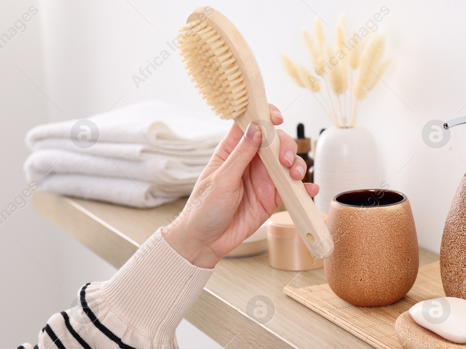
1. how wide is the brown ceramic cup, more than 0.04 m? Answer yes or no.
yes
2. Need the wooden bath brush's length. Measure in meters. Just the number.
0.244
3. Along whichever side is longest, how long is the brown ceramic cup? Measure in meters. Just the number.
0.107
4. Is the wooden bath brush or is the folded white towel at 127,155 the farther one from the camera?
folded white towel
